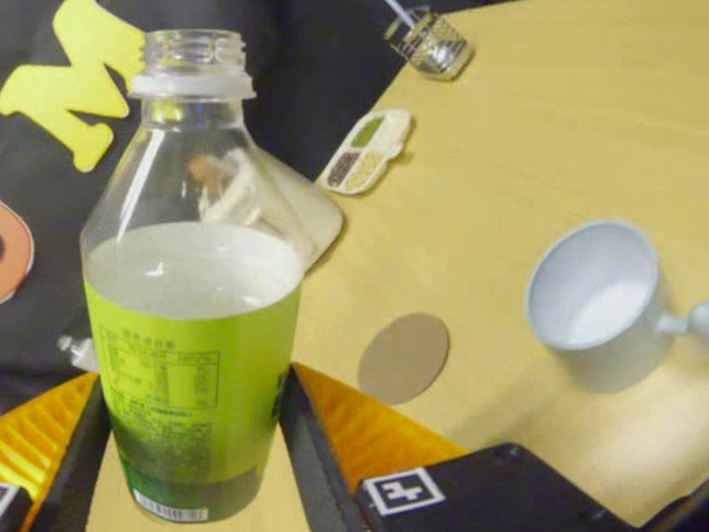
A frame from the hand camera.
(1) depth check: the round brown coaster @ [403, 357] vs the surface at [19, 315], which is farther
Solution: The surface at [19, 315]
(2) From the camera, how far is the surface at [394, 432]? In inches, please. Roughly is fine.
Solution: 4 in
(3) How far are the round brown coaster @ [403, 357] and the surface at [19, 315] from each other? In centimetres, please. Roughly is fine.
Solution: 81 cm
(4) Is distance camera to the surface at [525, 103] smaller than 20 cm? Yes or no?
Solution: No
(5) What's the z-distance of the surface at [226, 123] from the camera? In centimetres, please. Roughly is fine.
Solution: 10 cm
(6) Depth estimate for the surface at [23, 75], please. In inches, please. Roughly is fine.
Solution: 23 in
